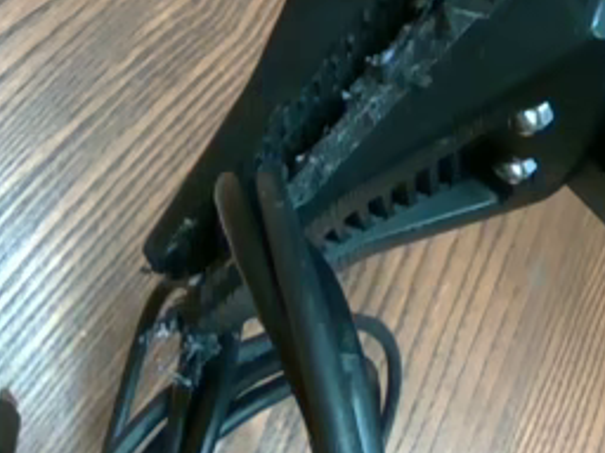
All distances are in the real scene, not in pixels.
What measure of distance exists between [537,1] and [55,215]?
197 millimetres

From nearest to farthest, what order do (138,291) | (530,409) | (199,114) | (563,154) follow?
1. (563,154)
2. (138,291)
3. (199,114)
4. (530,409)

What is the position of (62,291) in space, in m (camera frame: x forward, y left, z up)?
(0.256, 0.076, -0.021)

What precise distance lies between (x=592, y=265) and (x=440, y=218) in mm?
238

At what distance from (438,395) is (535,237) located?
0.091 metres

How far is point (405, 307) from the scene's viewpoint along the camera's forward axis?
30.4 centimetres

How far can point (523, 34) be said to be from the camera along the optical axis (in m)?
0.102

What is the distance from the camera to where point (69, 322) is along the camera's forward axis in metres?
0.254

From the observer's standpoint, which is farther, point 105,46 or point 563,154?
point 105,46

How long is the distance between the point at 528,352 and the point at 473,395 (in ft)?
0.116

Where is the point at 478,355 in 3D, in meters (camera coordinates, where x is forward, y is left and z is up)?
(0.313, -0.074, -0.054)

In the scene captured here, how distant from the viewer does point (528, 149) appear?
0.440 ft

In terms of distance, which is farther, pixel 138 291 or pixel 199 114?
pixel 199 114

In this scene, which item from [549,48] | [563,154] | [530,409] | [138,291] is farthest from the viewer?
[530,409]

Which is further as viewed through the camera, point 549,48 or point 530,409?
point 530,409

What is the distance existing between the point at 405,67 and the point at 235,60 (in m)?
0.201

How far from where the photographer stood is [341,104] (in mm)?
121

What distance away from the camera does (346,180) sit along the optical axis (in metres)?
0.115

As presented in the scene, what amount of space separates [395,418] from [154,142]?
13.6 centimetres

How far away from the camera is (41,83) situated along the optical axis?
0.887ft

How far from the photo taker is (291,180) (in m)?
0.118

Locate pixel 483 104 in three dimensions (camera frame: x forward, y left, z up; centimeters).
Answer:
(10.6, -2.6, 1.7)

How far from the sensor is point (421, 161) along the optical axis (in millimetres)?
115
